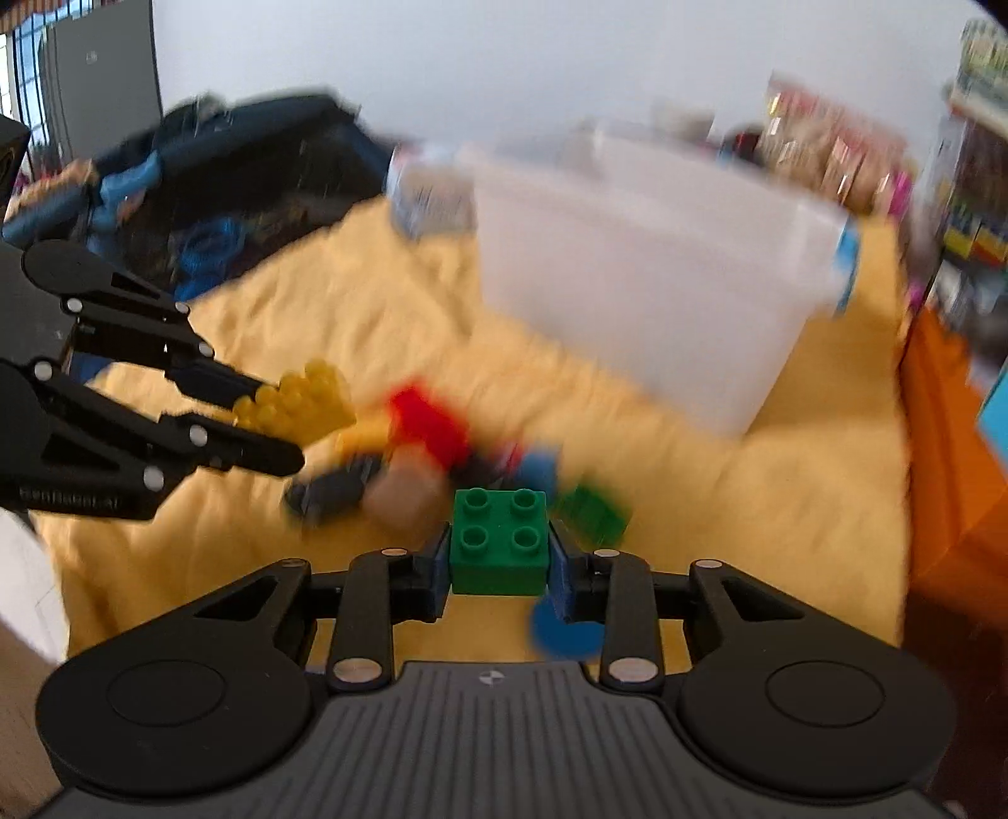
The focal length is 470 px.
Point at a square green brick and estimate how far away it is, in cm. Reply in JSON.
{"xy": [498, 530], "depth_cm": 13.2}
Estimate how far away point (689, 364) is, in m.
0.28
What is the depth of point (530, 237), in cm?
30.8
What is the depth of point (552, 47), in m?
0.66
